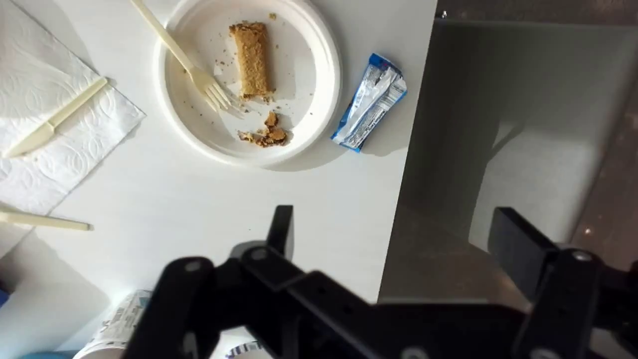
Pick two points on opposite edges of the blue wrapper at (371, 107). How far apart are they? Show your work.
Actual span ≈ 12.4 cm
Opposite edges: (351, 149), (393, 64)
Apparent span = sqrt((393 - 351)^2 + (149 - 64)^2) = 95 px
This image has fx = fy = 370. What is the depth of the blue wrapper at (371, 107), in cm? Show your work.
Distance = focal length * actual span / apparent span = 370 * 12.4 / 95 = 48.3 cm
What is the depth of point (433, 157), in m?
0.778
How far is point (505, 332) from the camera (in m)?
0.085
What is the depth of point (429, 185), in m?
0.791
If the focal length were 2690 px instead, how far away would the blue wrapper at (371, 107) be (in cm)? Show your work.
Distance = focal length * actual span / apparent span = 2690 * 12.4 / 95 = 351.1 cm
